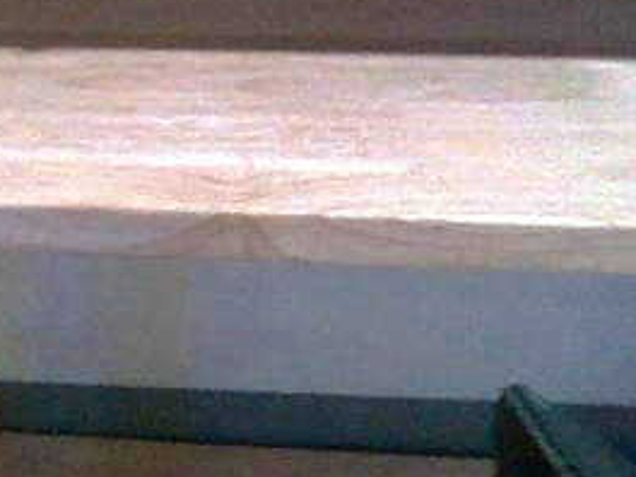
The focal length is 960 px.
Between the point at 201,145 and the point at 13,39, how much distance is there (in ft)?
0.37

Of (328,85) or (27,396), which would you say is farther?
(27,396)

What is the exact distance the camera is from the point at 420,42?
377mm

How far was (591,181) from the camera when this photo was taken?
294mm

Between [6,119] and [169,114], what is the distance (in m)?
0.05

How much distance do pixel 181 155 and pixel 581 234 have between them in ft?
0.38

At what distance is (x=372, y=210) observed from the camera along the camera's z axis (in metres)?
0.27

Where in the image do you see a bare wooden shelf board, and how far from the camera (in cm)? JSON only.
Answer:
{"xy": [333, 157], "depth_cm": 29.6}

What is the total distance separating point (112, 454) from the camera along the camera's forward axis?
716 mm

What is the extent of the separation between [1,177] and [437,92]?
151 millimetres

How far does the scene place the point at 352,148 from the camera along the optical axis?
0.30m

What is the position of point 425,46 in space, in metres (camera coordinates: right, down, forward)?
(0.039, -0.072, 0.372)

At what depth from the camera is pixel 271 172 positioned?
0.29 m

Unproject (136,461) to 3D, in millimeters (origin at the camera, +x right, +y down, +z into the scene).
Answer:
(-136, 168, 714)

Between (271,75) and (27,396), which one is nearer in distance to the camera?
(271,75)

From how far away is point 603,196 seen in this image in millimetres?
288

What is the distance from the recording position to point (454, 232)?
274mm
